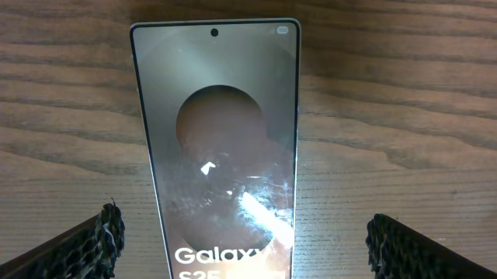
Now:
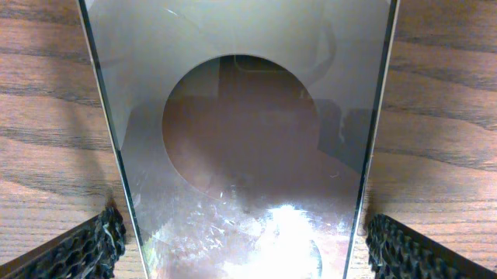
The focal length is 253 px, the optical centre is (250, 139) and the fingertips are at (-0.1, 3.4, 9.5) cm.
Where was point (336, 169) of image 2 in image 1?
[278, 149]
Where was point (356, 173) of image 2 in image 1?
[290, 151]
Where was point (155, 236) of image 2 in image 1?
[169, 198]
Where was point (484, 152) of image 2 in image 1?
[371, 139]
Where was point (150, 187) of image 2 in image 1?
[167, 165]
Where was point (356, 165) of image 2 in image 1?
[290, 146]
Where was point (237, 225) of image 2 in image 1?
[221, 188]
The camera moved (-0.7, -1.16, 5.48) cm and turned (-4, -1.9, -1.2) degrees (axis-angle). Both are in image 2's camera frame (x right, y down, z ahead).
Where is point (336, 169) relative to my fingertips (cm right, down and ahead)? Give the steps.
Same point in image 1: (278, 149)
Lens distortion: small
With the camera's turn undone = (278, 149) rotated by (4, 1.9, 1.2) degrees = (286, 132)
Shift in x = 286 - 336 = -50 px
Pixels from centre = 286 - 250 = 36 px
Depth = (focal length * move right - pixels from centre * move ahead) / shift = (253 * (-0.7) - 36 * 5.48) / (-50) = (-177.1 - 197.28) / (-50) = -374.38 / (-50) = 7.5 cm
Right of the camera = (x - centre x) * depth / focal length = (336 - 250) * 7.5 / 253 = 2.5 cm
Down from the camera = (y - centre y) * depth / focal length = (169 - 139) * 7.5 / 253 = 0.9 cm
Offset = (right, down, depth) - fingertips = (2.5, 0.9, 7.5) - (-0.1, 3.4, 9.5) = (2.6, -2.5, -2.0) cm
Between the fingers? no
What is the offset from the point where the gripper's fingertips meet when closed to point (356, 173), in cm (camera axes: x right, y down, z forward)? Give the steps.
Same point in image 1: (290, 151)
Lens distortion: small
With the camera's turn undone = (290, 151) rotated by (4, 1.9, 1.2) degrees = (299, 134)
Shift in x = 299 - 356 = -57 px
Pixels from centre = 299 - 250 = 49 px
Depth = (focal length * move right - pixels from centre * move ahead) / shift = (253 * (-0.7) - 49 * 5.48) / (-57) = (-177.1 - 268.52) / (-57) = -445.62 / (-57) = 7.8 cm
Right of the camera = (x - centre x) * depth / focal length = (356 - 250) * 7.8 / 253 = 3.3 cm
Down from the camera = (y - centre y) * depth / focal length = (173 - 139) * 7.8 / 253 = 1.0 cm
Offset = (right, down, depth) - fingertips = (3.3, 1.0, 7.8) - (-0.1, 3.4, 9.5) = (3.4, -2.4, -1.7) cm
Between the fingers? no
